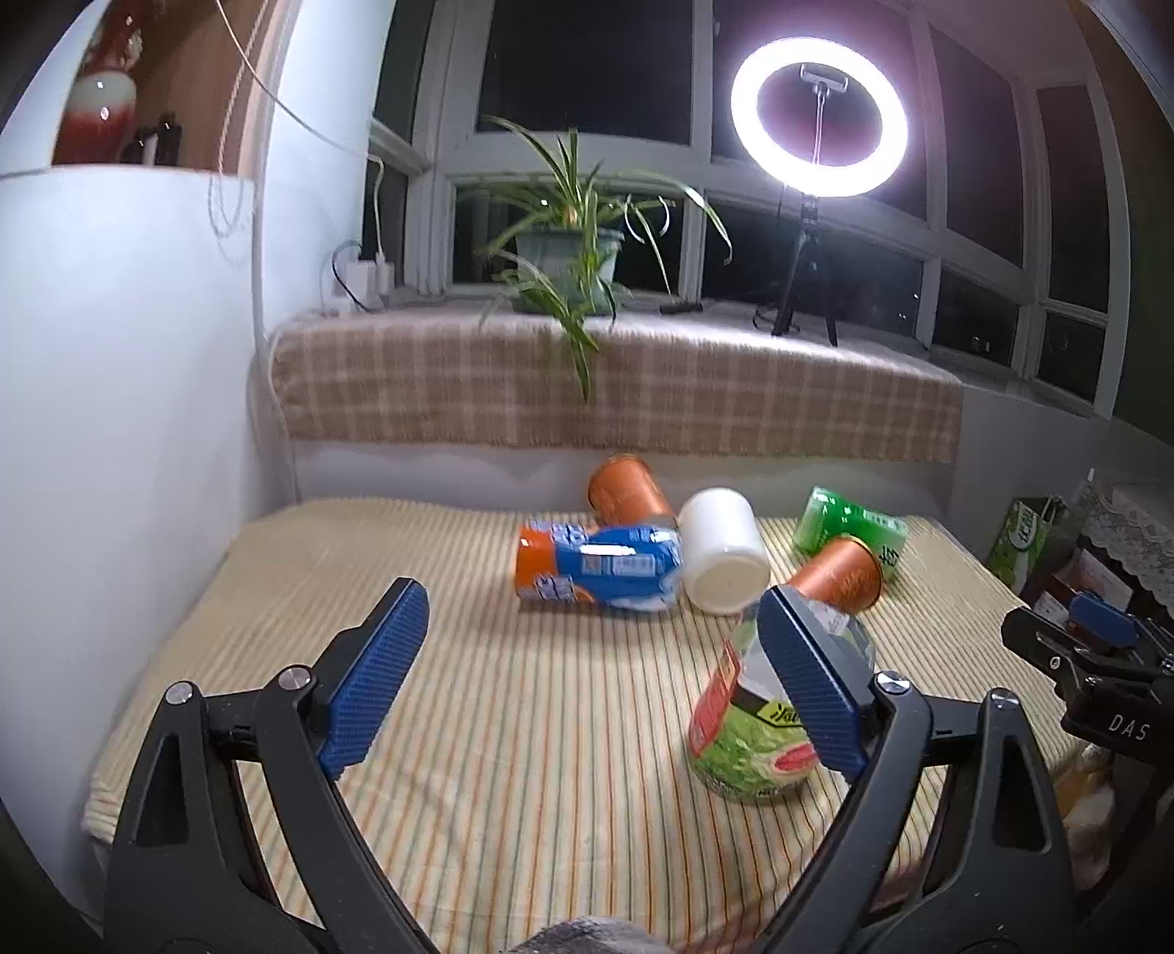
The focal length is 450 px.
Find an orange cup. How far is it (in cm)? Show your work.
Pixel: (625, 494)
Edges: (598, 519), (656, 485)
Apparent size = sqrt((656 - 598)**2 + (519 - 485)**2) = 67 px
Physical size ~ 6.7 cm
Depth = focal length * physical size / apparent size = 450 * 6.7 / 67 = 45.0 cm
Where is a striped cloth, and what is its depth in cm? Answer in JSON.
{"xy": [413, 376], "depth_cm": 46.4}
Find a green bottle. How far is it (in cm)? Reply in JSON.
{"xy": [829, 514], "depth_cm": 41.1}
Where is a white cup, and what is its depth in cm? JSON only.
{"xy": [723, 551], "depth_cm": 33.0}
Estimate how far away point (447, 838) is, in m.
0.167
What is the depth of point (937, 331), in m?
1.234
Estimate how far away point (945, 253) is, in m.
1.115
